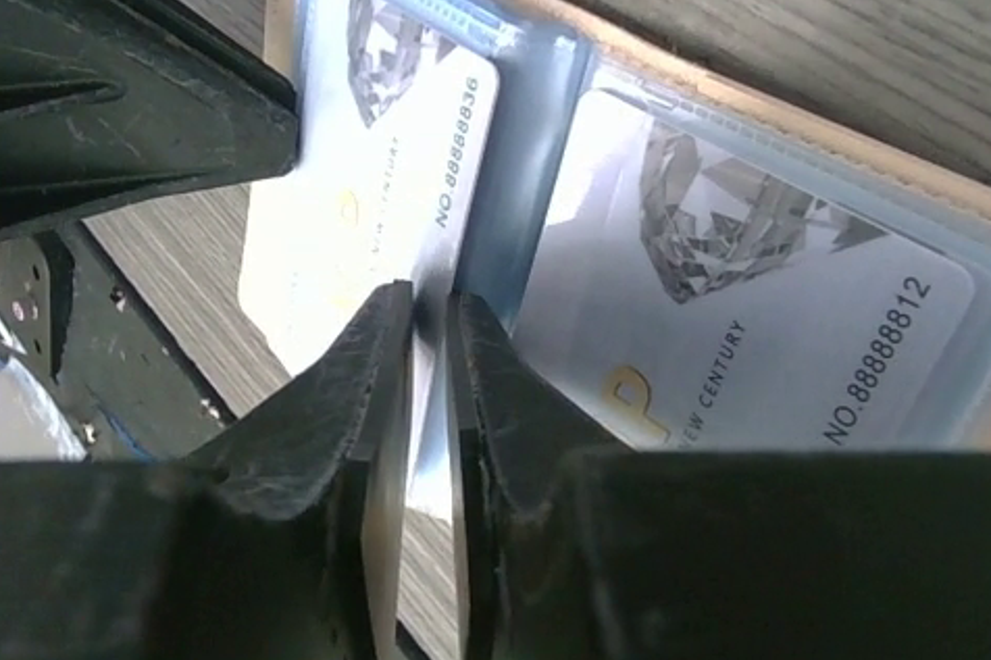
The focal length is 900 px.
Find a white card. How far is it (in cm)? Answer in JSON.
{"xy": [738, 319], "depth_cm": 12.0}
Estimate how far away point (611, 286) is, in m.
0.133
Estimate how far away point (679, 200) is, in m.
0.123
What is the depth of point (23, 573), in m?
0.032
